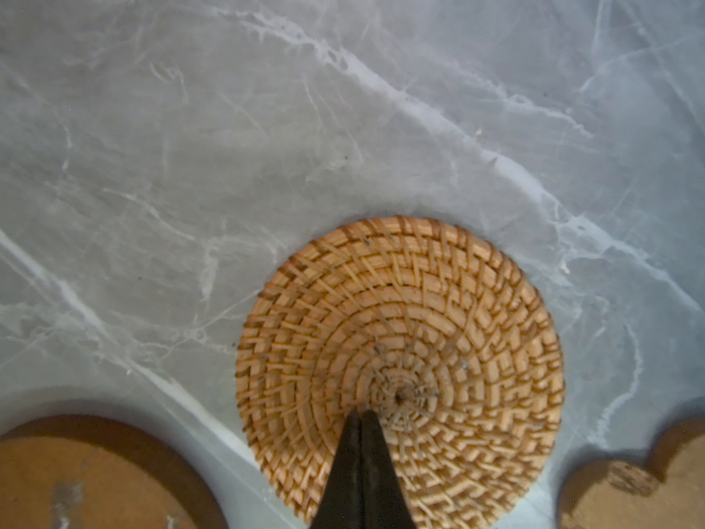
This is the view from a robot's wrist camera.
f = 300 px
<question>So how far away from us is the tan woven coaster at (400, 348) in this picture in meters?</question>
<answer>0.096</answer>
<question>Depth to the spot at pixel (505, 162), please. (Unit: meters)</question>
<answer>0.093</answer>
<question>Depth to the spot at pixel (607, 243), please. (Unit: meters)</question>
<answer>0.093</answer>
<question>From where this photo was taken, how far away is the spot at pixel (25, 489) in meters?</question>
<answer>0.099</answer>
<question>Tell me the distance from the camera to the spot at pixel (542, 440). (Unit: meters)</question>
<answer>0.095</answer>
